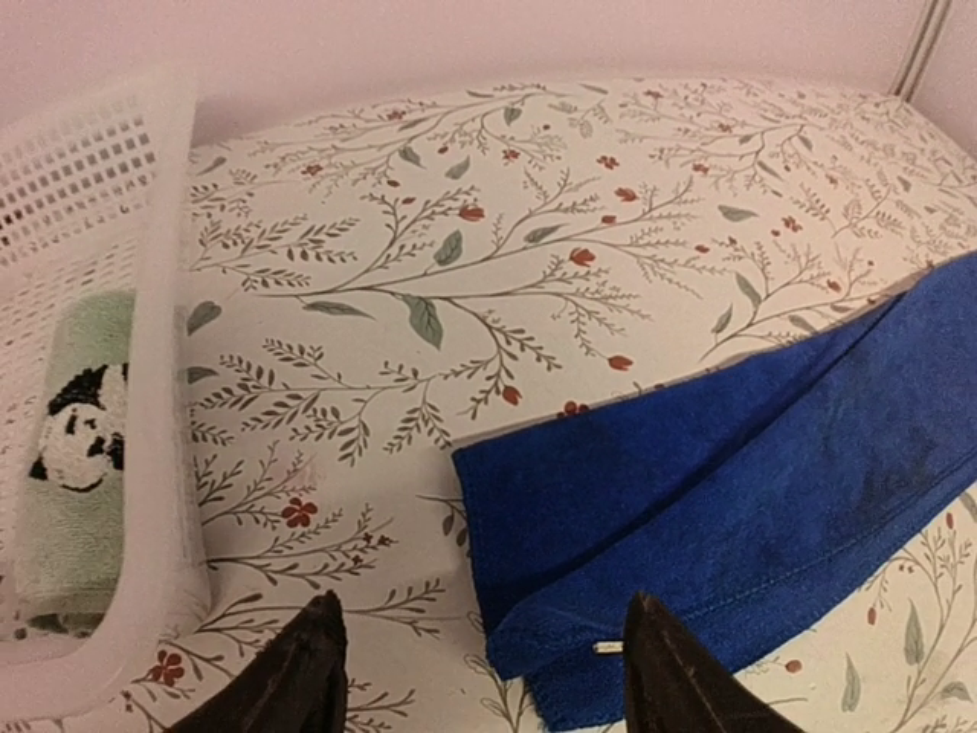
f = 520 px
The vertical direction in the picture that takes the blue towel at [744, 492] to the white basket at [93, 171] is up.
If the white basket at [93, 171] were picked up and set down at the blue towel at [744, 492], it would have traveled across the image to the right.
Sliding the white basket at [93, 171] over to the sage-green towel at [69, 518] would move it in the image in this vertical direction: down.
